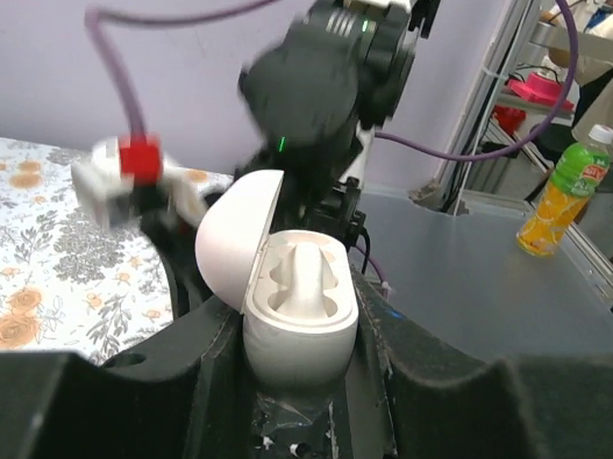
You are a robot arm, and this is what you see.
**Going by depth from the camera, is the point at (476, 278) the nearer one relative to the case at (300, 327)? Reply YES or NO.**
NO

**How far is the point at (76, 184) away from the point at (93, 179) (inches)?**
1.0 in

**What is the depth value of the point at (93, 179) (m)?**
0.214 m

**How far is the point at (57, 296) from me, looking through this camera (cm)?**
48.0 cm

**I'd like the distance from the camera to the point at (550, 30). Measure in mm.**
655 mm

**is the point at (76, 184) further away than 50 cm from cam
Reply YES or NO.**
NO

